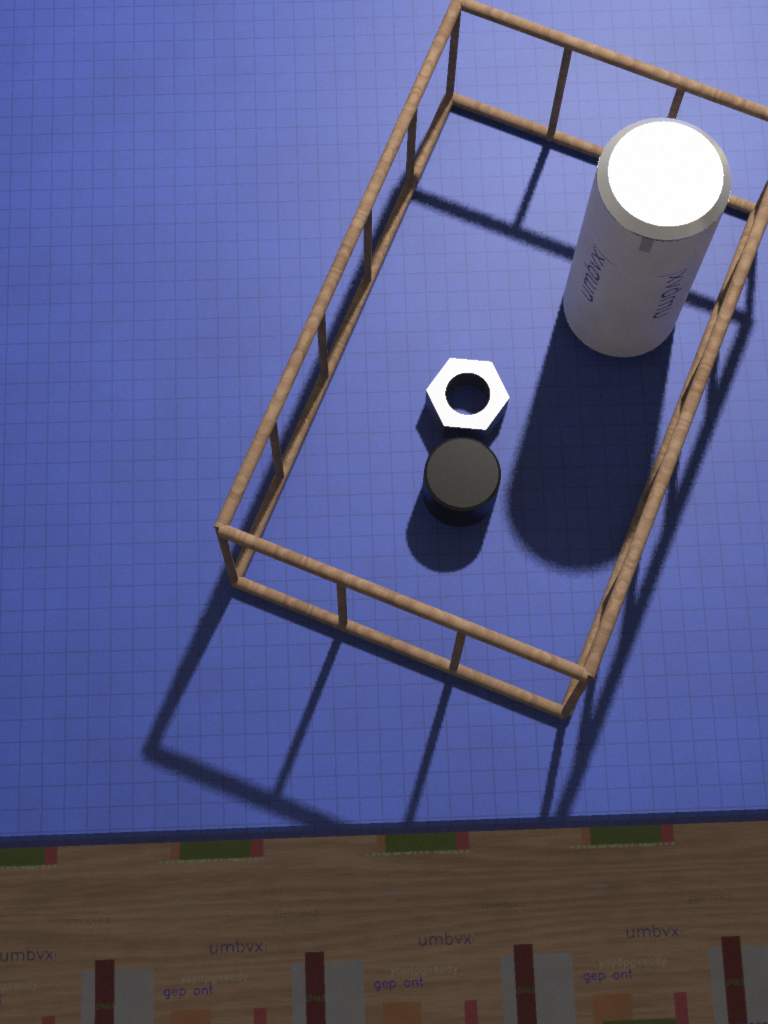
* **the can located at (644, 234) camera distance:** 71 centimeters
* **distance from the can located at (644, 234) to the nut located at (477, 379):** 13 centimeters
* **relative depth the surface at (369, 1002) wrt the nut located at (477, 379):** 84 centimeters
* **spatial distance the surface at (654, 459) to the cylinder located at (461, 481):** 9 centimeters
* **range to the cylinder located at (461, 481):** 78 centimeters
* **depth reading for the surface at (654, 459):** 82 centimeters
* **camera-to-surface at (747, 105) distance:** 77 centimeters
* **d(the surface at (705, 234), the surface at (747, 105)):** 9 centimeters
